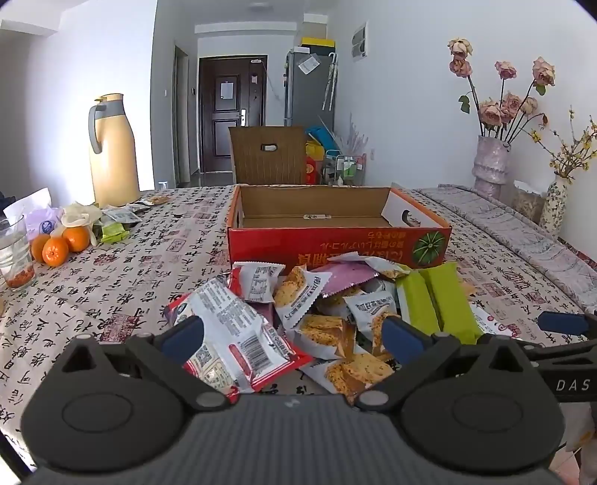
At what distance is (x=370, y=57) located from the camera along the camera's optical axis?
5.950 ft

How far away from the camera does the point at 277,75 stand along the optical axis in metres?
4.11

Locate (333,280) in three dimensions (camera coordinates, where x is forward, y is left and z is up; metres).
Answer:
(0.281, -0.040, -0.031)

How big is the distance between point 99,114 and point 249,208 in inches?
19.39

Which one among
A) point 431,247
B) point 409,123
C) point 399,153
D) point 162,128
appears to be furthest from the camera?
point 162,128

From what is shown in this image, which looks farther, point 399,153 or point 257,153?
point 399,153

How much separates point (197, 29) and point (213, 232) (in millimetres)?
4763

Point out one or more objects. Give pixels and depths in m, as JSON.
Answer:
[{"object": "tablecloth", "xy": [111, 283], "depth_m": 0.330}, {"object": "red box", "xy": [335, 245], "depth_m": 0.360}]

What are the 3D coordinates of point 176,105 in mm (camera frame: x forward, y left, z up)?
(3374, 1674, 2064)

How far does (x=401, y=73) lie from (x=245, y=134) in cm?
109.7

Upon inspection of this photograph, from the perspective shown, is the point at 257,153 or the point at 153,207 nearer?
the point at 153,207

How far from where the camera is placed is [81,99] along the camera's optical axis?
6.613 ft

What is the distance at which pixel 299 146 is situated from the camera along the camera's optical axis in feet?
4.45

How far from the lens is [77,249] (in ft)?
1.30

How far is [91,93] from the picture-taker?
2022 mm

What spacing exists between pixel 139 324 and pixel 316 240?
23.7cm

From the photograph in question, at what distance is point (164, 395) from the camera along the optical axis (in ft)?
0.18

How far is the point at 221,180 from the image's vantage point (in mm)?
3876
